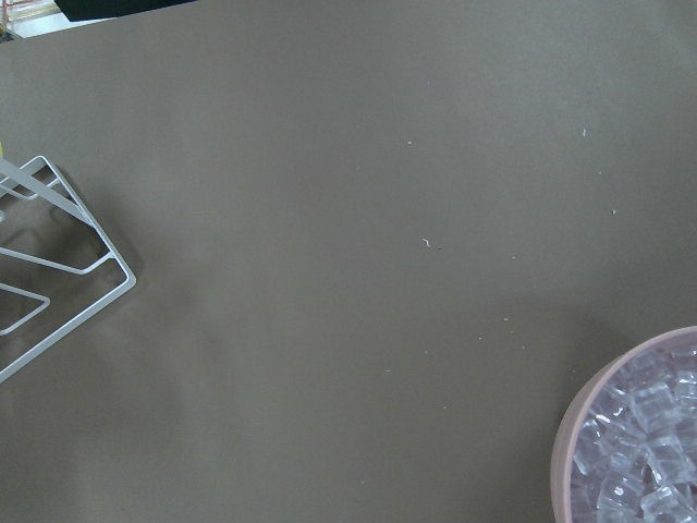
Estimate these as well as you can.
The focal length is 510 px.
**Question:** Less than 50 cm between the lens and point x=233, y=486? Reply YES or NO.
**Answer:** YES

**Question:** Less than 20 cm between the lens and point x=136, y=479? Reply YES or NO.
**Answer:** NO

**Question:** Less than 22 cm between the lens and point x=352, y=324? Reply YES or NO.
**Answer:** NO

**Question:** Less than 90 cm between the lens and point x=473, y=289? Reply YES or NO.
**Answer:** YES

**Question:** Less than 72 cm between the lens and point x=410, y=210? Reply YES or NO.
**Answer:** YES

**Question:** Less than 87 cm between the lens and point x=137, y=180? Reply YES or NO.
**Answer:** YES

